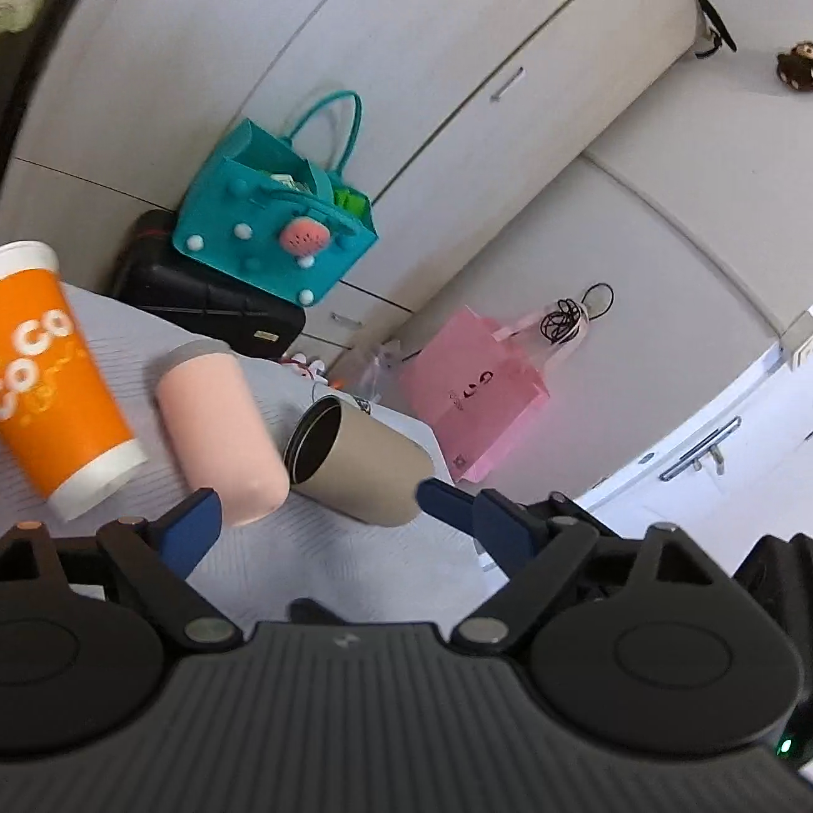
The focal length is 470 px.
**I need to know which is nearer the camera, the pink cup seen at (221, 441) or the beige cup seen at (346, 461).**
pink cup

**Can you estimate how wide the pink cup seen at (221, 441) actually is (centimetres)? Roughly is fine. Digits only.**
6

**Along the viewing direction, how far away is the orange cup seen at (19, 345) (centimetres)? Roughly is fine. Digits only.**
18

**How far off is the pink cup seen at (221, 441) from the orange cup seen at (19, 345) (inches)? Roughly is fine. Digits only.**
5

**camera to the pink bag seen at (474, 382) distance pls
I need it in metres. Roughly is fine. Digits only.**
0.97

